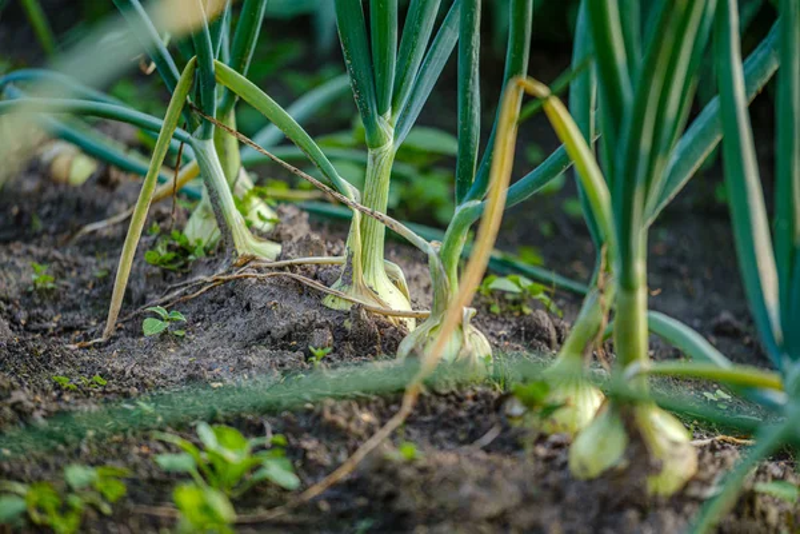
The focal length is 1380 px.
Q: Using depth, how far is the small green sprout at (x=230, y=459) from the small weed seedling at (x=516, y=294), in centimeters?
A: 39.9 cm
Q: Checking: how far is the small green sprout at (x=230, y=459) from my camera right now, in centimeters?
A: 66.3 cm
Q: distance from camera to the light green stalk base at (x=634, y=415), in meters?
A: 0.668 m
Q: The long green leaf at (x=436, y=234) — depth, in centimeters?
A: 106.1 cm
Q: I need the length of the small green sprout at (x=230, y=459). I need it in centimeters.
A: 6.6 cm
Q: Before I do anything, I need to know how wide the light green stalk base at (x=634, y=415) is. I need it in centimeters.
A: 5.0 cm
